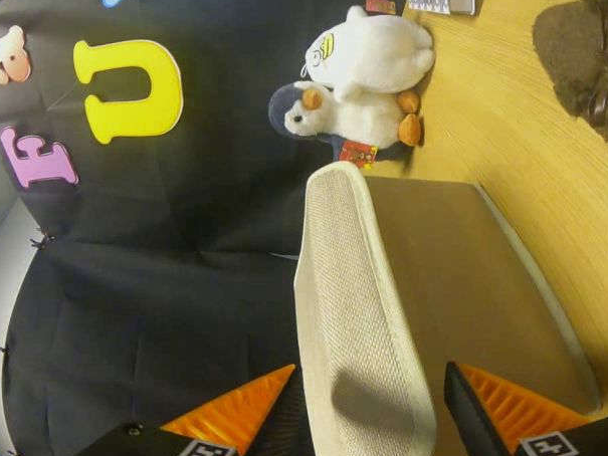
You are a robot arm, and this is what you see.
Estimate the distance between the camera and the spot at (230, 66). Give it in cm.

61.3 centimetres.

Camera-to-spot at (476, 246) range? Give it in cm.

The spot at (476, 246) sits about 23.4 centimetres away.

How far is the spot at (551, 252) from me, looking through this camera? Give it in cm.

Estimated at 21.2 centimetres.

